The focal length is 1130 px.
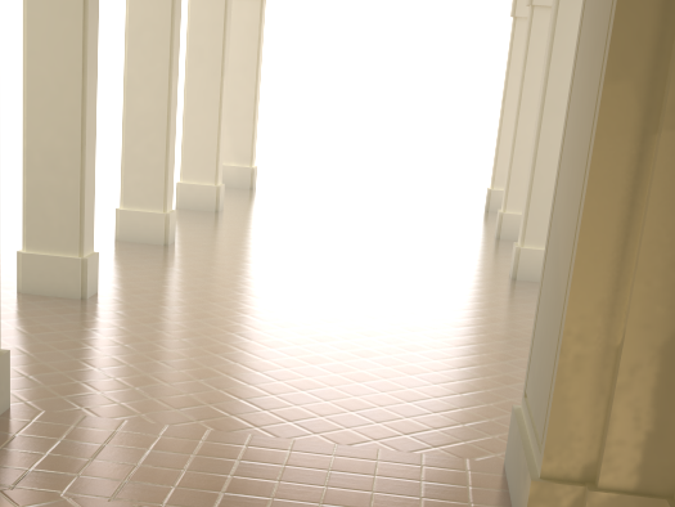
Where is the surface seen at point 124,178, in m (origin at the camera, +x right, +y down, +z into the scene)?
(-2.85, -0.98, 15.29)

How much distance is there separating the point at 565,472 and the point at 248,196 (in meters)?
16.0

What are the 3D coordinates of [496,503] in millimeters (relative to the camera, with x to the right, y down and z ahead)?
(991, 1537, 6862)

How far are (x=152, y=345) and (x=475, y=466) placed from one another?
11.8 ft

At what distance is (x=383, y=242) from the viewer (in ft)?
56.9

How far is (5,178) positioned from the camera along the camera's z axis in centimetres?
2128

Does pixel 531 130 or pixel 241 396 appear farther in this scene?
pixel 531 130

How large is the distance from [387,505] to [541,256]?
28.7 ft

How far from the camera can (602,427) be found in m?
6.08

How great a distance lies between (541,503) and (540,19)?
13298 mm

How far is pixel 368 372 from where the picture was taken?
971 centimetres

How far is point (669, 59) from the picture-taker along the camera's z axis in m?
5.79

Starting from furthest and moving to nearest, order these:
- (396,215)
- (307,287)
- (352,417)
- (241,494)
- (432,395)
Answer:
(396,215) → (307,287) → (432,395) → (352,417) → (241,494)

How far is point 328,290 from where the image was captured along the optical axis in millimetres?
13234

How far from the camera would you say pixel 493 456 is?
306 inches

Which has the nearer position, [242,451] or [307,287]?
[242,451]

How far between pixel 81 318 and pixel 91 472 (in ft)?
13.7

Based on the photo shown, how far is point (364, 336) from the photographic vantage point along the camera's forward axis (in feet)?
36.3

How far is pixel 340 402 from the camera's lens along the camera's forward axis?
28.7 feet

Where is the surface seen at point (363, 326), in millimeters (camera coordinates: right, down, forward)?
(261, 741, 11504)

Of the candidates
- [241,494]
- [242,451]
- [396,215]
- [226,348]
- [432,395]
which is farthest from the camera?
[396,215]

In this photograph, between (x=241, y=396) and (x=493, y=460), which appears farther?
(x=241, y=396)

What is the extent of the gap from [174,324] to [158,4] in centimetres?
562
